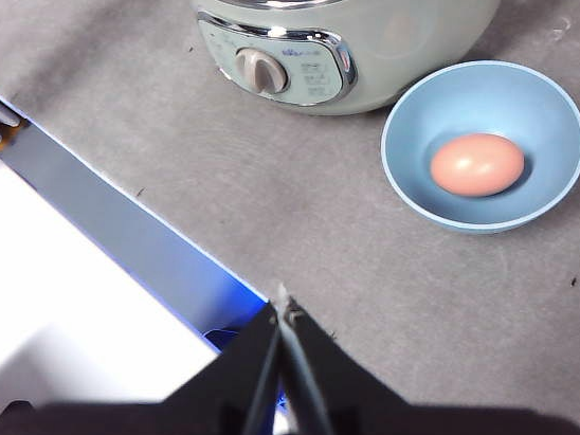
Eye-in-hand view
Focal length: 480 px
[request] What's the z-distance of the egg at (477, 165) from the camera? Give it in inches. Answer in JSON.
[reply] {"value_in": 12.7}
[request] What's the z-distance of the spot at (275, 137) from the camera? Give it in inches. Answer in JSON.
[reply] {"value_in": 16.5}
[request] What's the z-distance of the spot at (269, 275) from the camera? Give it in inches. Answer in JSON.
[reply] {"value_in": 14.7}
